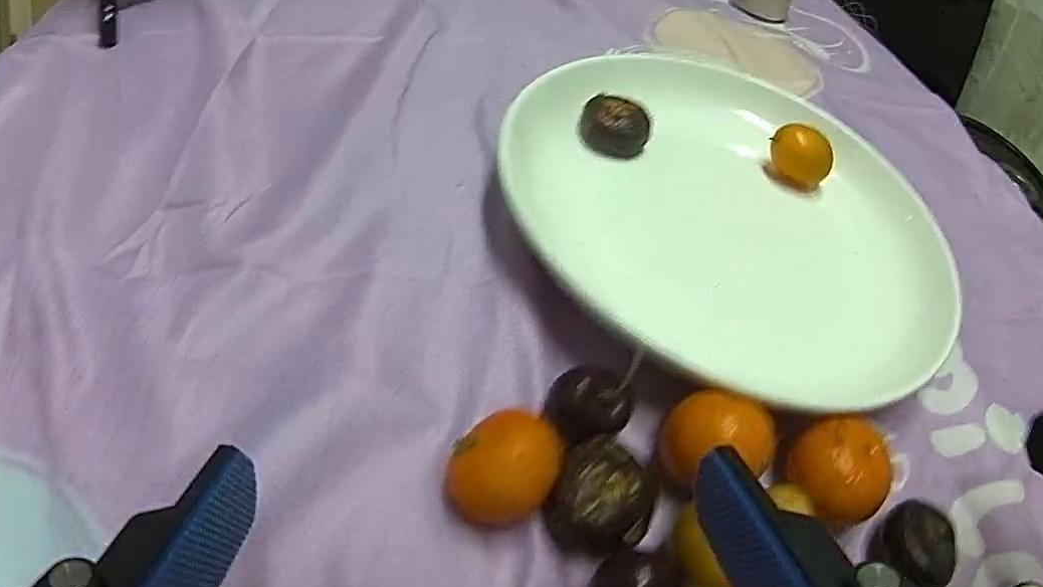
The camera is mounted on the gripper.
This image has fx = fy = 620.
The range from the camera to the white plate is 26.9 cm.
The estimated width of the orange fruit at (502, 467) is 4.0 cm.
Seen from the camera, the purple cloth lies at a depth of 26.9 cm.
